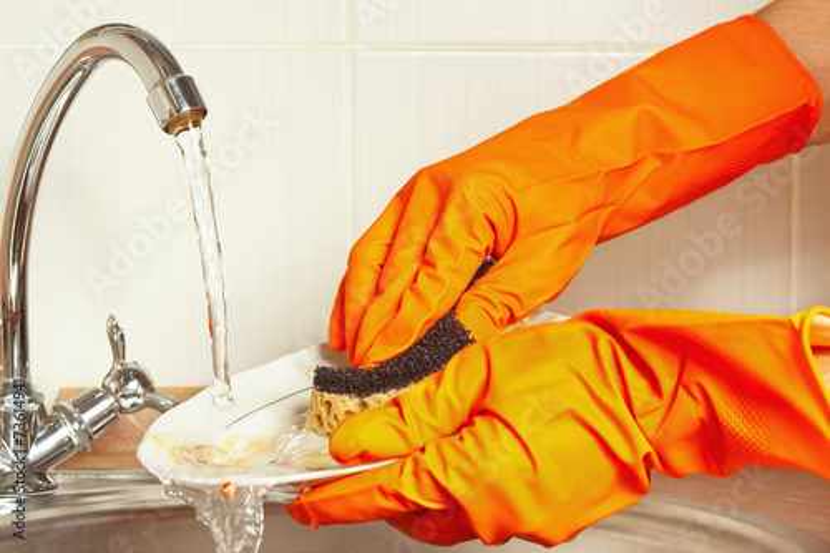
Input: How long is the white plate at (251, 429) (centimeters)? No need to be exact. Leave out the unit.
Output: 21
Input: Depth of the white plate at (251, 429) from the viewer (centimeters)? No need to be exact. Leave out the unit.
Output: 64
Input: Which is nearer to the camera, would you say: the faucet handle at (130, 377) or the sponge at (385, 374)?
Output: sponge
